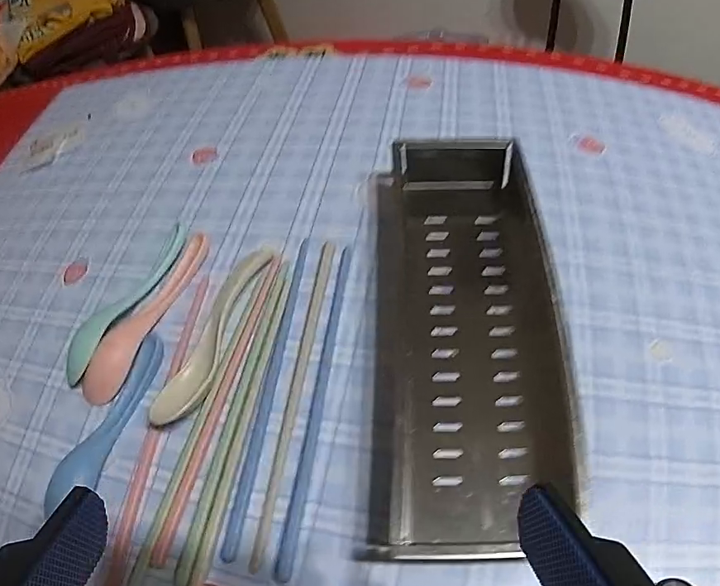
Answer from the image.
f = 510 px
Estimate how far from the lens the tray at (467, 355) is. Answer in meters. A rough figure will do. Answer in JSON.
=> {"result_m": 0.31}
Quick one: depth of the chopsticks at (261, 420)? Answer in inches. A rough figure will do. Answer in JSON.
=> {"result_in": 11}
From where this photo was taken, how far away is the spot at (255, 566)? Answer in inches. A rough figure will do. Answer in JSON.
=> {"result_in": 9}
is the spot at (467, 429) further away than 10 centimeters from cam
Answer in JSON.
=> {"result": true}
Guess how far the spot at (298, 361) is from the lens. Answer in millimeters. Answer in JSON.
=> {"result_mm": 312}
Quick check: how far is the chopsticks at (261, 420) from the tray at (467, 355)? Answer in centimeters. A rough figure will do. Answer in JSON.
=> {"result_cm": 13}
